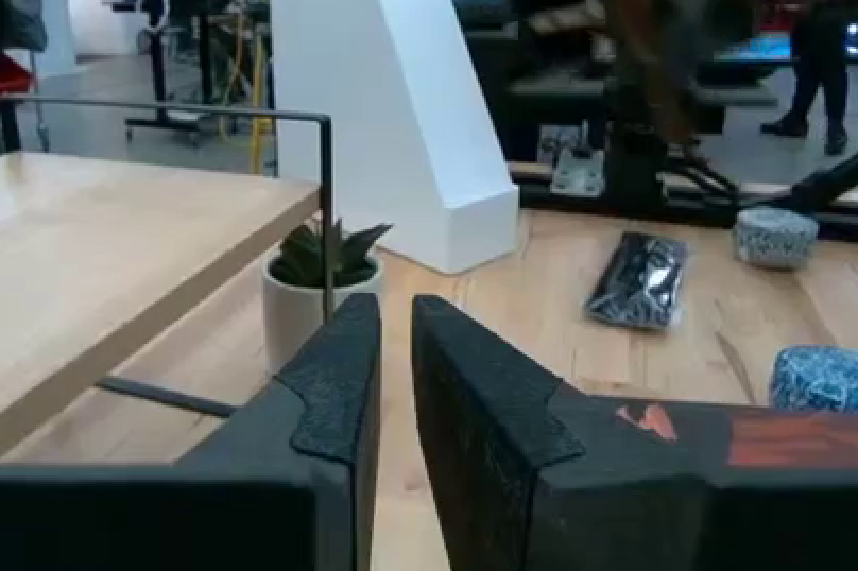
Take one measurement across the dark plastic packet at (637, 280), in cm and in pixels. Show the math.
Real span ≈ 5.8 cm
Edge pixels: (602, 275), (679, 288)
Apparent span = √((679 - 602)² + (288 - 275)²) = 78 px
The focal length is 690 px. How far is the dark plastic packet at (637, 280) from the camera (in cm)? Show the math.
Distance = focal length × real span / apparent span = 690 × 5.8 / 78 = 51.3 cm
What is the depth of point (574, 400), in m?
0.070
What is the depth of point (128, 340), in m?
0.216
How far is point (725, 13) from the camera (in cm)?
35.2
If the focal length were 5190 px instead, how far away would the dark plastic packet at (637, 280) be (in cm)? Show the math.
Distance = focal length × real span / apparent span = 5190 × 5.8 / 78 = 385.9 cm
